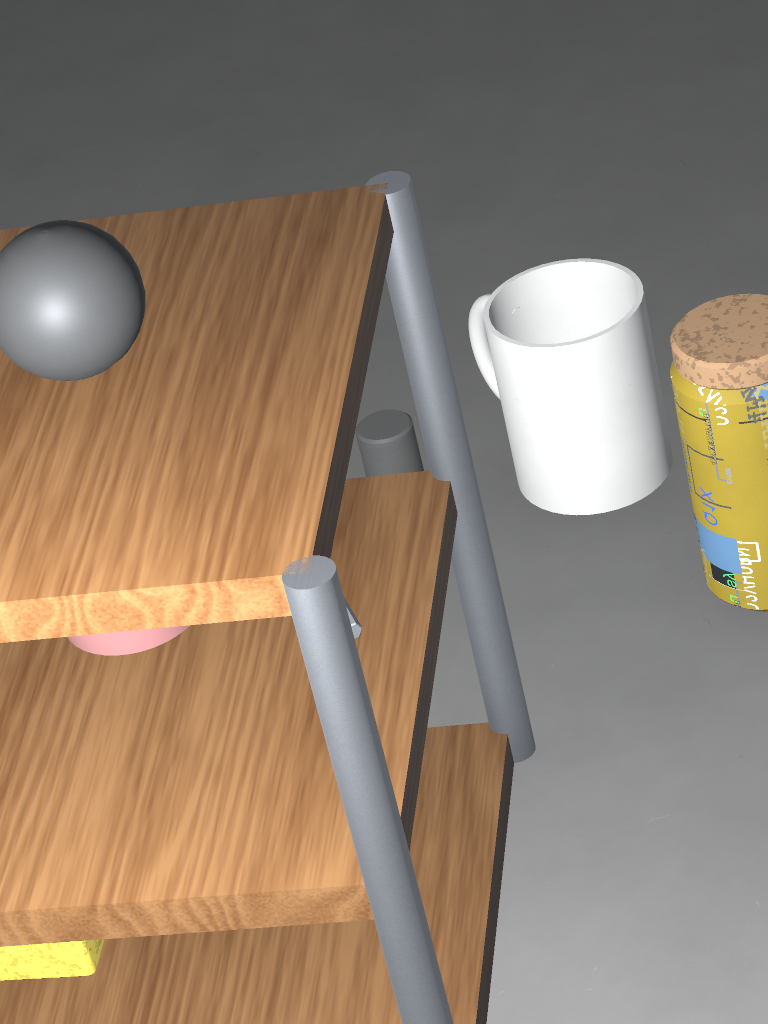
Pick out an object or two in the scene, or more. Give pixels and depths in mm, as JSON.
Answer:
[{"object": "mug", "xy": [576, 389], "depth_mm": 1534}, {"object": "ball", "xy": [68, 300], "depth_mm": 1145}]

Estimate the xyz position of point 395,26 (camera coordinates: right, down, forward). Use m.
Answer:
(0.008, -0.328, 2.078)

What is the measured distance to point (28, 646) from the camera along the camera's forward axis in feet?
4.267

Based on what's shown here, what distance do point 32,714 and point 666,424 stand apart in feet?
1.501

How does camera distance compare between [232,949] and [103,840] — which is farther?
[232,949]

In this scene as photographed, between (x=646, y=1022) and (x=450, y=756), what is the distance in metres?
0.187

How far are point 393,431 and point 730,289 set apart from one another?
244 mm

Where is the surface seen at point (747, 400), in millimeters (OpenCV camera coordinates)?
(166, -51, 1408)

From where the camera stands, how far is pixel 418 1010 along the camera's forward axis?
45.65 inches

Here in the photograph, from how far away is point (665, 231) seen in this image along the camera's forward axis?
1792 mm

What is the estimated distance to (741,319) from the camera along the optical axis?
1428 millimetres

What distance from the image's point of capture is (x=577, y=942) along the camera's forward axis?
52.19 inches

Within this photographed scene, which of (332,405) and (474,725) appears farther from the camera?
(474,725)

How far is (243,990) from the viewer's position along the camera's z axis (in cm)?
131.6

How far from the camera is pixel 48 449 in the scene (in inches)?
45.25

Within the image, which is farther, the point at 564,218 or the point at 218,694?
the point at 564,218

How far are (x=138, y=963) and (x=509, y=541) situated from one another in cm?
34.0

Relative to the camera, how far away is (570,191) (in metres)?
1.851
